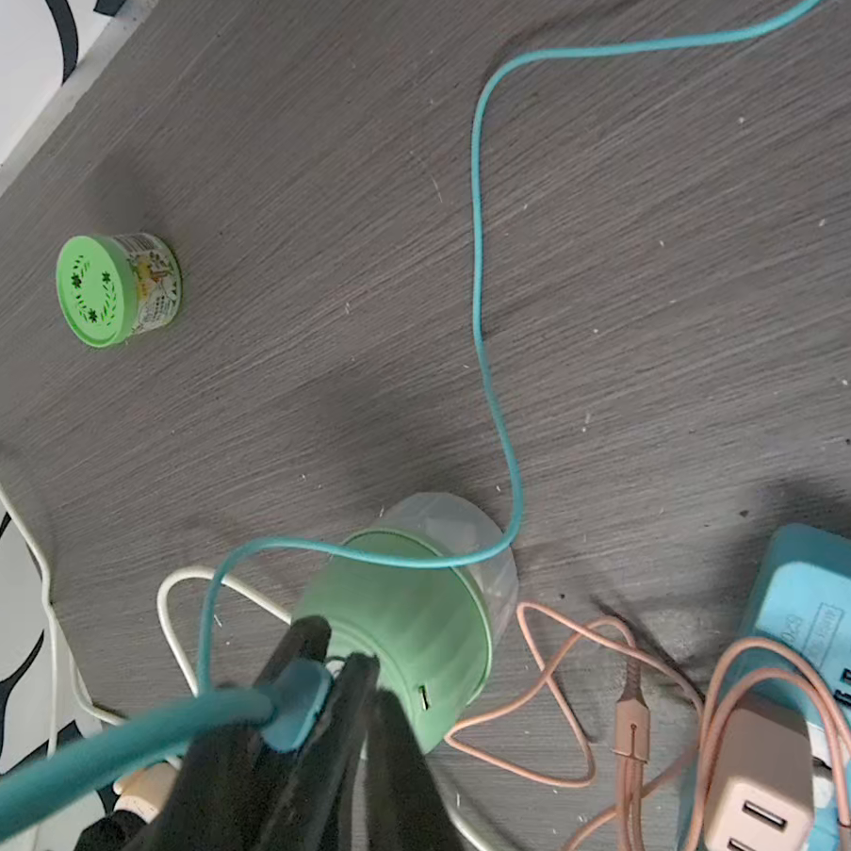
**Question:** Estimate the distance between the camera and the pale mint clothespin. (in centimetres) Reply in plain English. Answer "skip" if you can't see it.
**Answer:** skip

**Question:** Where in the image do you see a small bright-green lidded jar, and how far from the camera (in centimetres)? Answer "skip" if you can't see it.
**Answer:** <113, 286>, 39.3 centimetres

